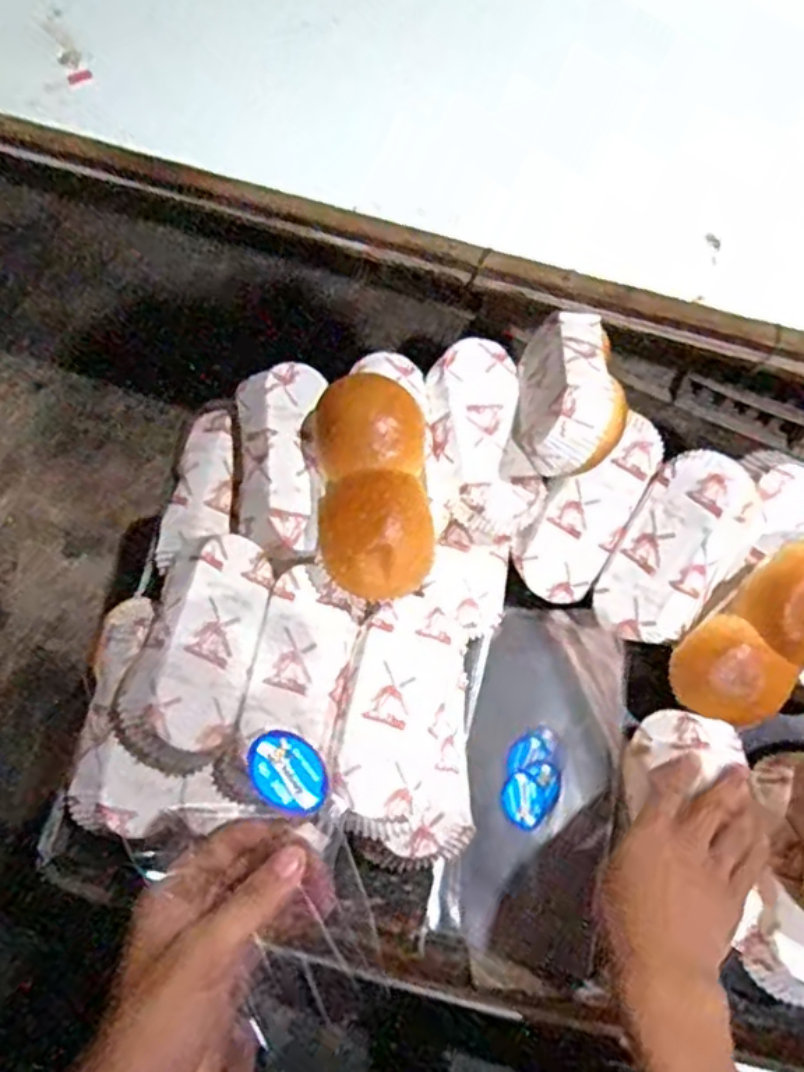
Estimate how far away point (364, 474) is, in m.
0.500
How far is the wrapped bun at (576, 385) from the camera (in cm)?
57.4
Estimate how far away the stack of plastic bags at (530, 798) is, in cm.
57.5
